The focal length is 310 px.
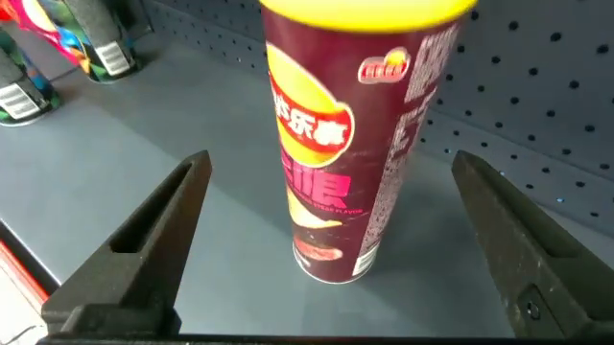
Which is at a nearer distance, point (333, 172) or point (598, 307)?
point (598, 307)

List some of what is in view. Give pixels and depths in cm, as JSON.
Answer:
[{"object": "maroon can", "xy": [346, 172], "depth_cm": 12.4}]

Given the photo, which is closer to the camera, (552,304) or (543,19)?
(552,304)

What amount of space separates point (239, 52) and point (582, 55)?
0.330 m

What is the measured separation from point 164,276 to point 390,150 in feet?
0.276

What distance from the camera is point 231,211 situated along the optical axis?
0.272 meters

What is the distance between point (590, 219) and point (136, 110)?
44.6 cm

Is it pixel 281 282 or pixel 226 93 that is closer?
pixel 281 282

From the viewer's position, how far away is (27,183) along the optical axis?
0.289 m

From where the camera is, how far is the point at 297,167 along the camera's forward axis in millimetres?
135

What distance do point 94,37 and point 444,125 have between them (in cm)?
37.4

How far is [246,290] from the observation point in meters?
0.230

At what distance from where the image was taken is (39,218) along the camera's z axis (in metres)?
0.266

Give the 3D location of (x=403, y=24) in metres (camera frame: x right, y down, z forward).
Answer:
(0.023, -0.035, 0.075)

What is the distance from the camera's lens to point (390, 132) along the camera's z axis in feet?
0.353

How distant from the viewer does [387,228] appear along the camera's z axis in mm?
264

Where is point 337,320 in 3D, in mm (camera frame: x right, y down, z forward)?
(21, 103, 218)

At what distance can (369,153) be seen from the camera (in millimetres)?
115
